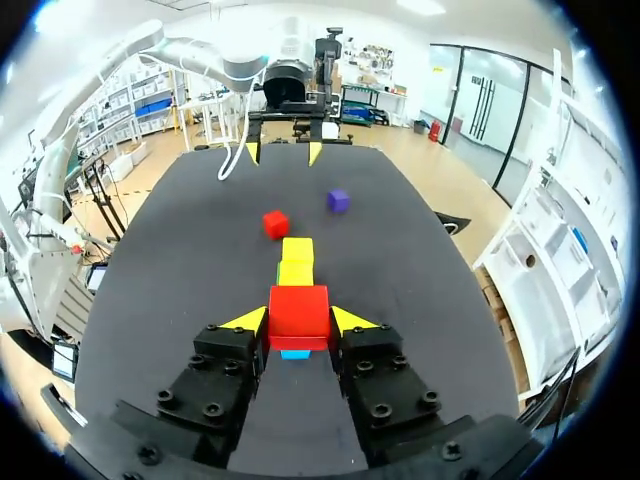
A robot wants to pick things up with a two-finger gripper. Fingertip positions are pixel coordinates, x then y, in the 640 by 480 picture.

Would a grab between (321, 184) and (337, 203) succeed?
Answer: No

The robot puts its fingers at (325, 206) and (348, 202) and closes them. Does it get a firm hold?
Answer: Yes

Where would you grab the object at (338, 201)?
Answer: [[324, 207], [350, 201]]

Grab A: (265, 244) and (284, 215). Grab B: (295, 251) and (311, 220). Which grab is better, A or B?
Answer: A

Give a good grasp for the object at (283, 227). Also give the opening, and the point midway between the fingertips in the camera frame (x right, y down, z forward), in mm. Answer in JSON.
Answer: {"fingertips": [[261, 234], [289, 223]], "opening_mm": 53, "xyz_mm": [-50, -7, 346]}

